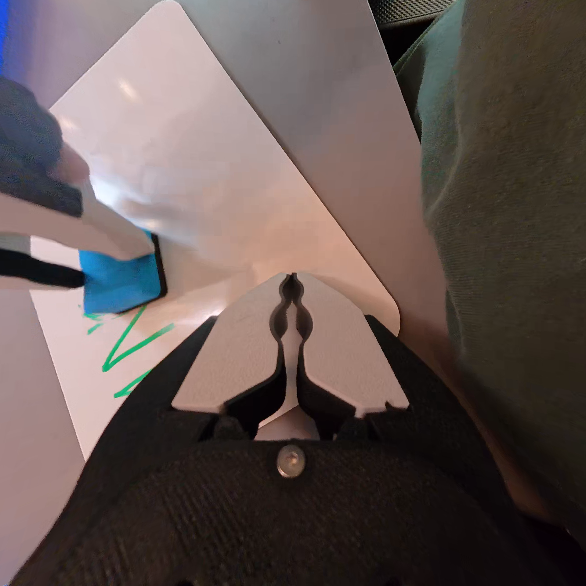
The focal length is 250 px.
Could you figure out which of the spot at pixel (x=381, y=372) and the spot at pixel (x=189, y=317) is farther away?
The spot at pixel (x=189, y=317)
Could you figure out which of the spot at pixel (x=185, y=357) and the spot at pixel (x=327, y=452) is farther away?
The spot at pixel (x=185, y=357)
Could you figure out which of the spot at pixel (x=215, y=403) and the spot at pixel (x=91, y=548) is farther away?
The spot at pixel (x=215, y=403)
